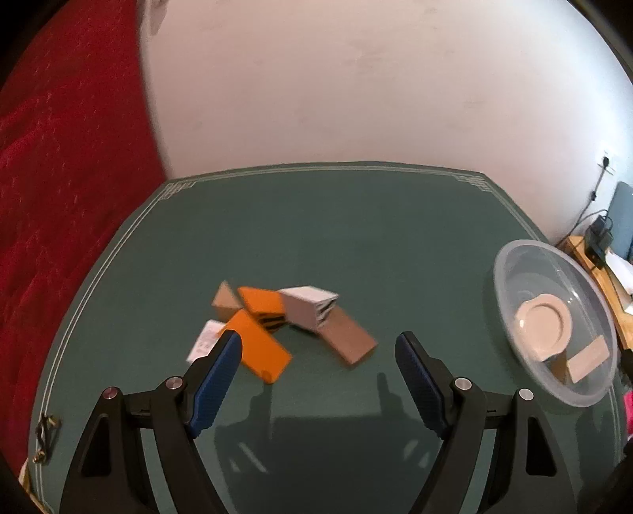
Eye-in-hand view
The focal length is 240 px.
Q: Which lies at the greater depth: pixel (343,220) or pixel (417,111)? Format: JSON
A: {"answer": "pixel (417,111)"}
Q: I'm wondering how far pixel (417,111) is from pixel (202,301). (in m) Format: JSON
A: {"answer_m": 0.515}
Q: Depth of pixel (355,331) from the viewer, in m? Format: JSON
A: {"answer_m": 0.189}
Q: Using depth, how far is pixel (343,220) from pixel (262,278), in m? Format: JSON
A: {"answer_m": 0.138}
